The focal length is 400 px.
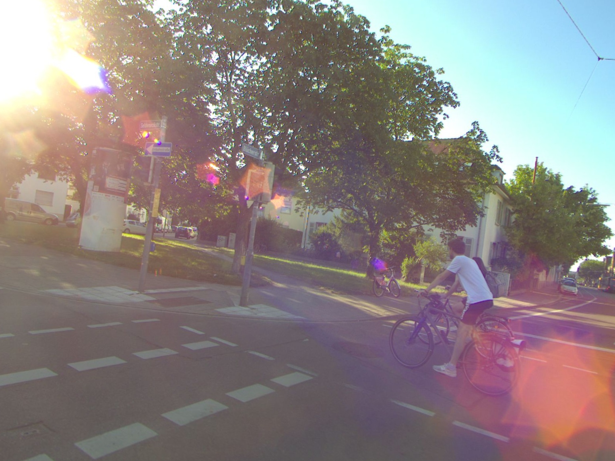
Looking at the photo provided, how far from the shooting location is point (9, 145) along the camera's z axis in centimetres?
1821

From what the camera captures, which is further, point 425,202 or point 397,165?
point 425,202

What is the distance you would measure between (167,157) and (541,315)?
1659cm

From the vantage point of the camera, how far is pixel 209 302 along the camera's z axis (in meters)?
8.91

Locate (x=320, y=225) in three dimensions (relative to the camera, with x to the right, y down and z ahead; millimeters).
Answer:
(1275, -415, 39178)

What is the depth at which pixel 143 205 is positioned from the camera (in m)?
29.9

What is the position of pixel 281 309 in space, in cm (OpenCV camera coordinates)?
(-59, 178, 920)

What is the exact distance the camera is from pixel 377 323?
9483 mm

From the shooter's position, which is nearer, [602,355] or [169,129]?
[602,355]

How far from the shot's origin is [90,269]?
11.3 meters

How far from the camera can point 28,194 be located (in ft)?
142

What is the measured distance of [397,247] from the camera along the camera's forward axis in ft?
96.3

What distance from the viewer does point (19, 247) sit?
1478 cm

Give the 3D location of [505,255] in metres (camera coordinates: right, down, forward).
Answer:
(18.27, 2.24, 36.47)

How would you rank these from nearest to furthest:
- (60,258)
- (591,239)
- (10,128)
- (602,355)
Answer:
(602,355) → (60,258) → (10,128) → (591,239)

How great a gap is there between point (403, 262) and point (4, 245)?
2326cm

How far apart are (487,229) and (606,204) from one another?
12.7m

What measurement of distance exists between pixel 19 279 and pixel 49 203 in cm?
4317

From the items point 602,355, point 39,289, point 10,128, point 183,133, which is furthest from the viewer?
point 10,128

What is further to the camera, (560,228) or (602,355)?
(560,228)

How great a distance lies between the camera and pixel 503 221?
34.4 meters

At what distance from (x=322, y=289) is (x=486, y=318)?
8.64m

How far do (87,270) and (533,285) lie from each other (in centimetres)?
4266
